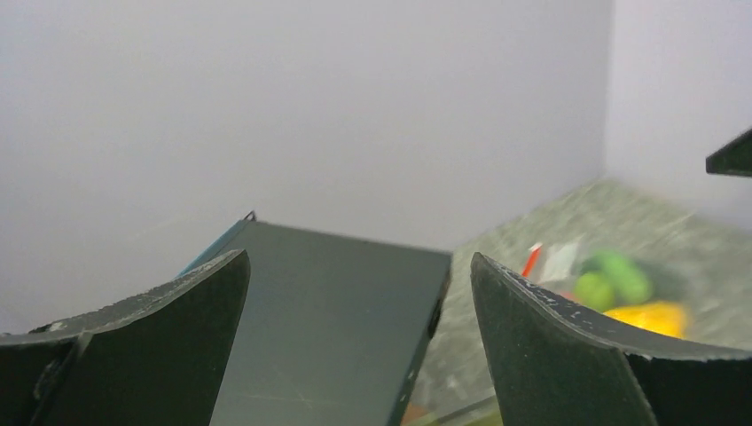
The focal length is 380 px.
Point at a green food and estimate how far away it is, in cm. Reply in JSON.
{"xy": [593, 292], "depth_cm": 59.8}
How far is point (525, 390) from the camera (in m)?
0.095
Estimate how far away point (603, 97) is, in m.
0.849
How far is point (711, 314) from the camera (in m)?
0.577
